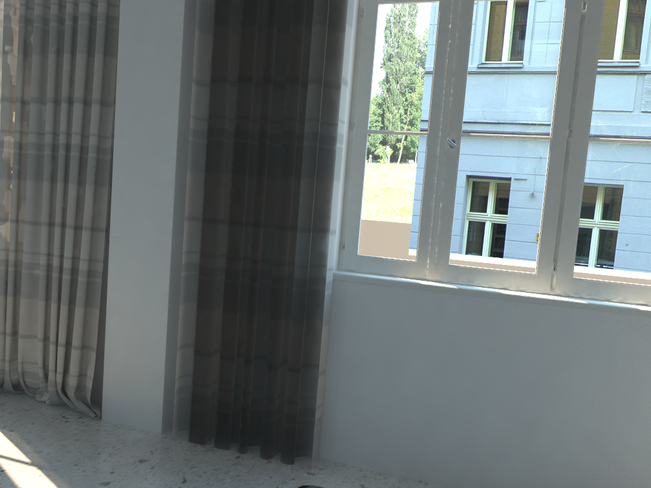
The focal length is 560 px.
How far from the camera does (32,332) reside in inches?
126

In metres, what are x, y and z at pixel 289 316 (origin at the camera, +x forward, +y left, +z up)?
(2.74, 0.17, -0.32)

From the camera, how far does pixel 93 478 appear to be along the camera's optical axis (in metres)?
2.41

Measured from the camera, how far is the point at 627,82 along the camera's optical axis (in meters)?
2.35

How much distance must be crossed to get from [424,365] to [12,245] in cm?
234

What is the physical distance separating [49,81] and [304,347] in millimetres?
1975

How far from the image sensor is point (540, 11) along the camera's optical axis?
2438 millimetres

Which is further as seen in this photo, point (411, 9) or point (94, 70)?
point (94, 70)

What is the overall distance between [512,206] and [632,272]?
57 cm

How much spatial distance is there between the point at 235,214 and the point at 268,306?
1.59 ft

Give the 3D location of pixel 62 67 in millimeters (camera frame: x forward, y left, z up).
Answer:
(3061, 1427, 997)

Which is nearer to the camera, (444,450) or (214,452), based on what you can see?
(444,450)

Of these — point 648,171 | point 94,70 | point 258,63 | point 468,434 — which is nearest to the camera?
point 648,171

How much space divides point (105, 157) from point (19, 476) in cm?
158

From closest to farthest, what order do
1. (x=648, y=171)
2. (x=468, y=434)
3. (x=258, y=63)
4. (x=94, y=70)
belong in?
(x=648, y=171), (x=468, y=434), (x=258, y=63), (x=94, y=70)

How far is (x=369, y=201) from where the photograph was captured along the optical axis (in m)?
2.72

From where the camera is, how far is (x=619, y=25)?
7.70 feet

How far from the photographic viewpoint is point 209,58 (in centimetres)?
281

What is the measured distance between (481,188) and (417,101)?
1.65 feet

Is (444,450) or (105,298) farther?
(105,298)

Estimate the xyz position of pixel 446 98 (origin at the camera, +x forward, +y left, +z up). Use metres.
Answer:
(2.57, -0.55, 0.69)

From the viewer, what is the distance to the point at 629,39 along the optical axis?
92.1 inches

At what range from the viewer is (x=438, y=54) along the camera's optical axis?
258 centimetres
